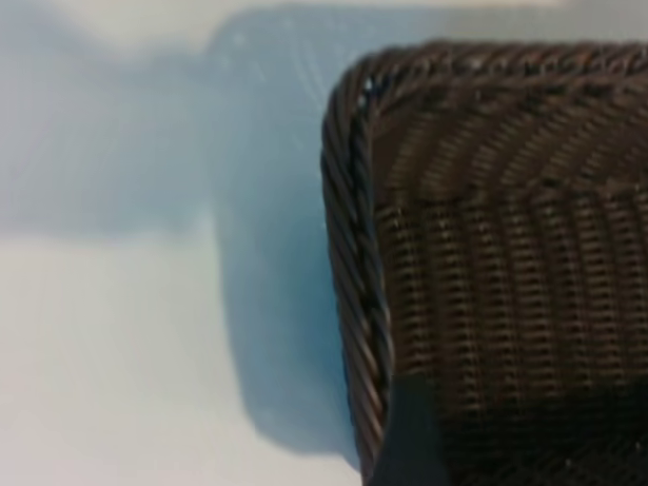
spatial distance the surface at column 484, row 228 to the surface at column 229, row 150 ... 14 cm
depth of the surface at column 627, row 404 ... 31 cm
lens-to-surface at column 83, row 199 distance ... 26 cm
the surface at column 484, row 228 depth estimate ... 30 cm
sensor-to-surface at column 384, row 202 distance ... 28 cm
